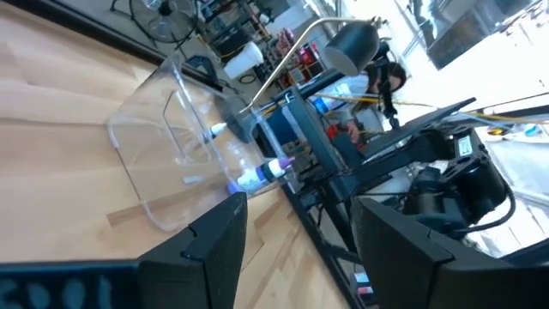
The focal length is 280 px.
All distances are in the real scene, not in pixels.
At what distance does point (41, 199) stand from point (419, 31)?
420.9cm

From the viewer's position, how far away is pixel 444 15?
121.28 inches

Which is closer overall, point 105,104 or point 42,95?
point 42,95

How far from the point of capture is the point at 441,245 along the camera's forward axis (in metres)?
0.067

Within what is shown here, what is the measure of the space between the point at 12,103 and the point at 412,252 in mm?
252

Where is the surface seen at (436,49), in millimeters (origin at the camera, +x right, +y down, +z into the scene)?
(1955, -1322, 3374)

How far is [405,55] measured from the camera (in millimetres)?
3754

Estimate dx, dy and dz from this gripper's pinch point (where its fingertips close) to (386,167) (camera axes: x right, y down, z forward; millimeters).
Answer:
(253, 6, 556)

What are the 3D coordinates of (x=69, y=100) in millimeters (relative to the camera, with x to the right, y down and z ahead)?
(-170, -46, 226)

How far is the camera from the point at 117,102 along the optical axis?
27.0 cm

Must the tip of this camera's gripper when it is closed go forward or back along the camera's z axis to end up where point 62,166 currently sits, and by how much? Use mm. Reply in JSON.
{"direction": "forward", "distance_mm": 84}

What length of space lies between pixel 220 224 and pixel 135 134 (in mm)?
233

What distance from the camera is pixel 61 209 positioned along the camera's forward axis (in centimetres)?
17.9

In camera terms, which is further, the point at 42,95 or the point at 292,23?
the point at 292,23

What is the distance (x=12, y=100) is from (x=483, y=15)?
11.808 ft

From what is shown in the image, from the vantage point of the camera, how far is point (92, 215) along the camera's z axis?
0.637ft

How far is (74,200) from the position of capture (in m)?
0.189

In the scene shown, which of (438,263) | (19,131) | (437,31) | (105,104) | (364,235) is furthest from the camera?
(437,31)

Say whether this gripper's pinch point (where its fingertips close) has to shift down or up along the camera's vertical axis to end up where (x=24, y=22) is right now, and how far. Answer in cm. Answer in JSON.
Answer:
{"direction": "up", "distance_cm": 13.0}

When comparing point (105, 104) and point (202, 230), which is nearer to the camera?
point (202, 230)

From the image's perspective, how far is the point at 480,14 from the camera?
270.6cm

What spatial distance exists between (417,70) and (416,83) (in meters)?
0.174

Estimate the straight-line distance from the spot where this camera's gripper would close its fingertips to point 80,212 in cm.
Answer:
16.6

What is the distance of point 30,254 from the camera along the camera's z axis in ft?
0.506

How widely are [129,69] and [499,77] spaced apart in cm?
384.4

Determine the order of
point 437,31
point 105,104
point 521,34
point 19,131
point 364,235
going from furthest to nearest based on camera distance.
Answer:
point 437,31 → point 521,34 → point 105,104 → point 19,131 → point 364,235

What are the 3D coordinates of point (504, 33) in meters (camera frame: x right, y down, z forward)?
(2.296, -1.241, 2.766)
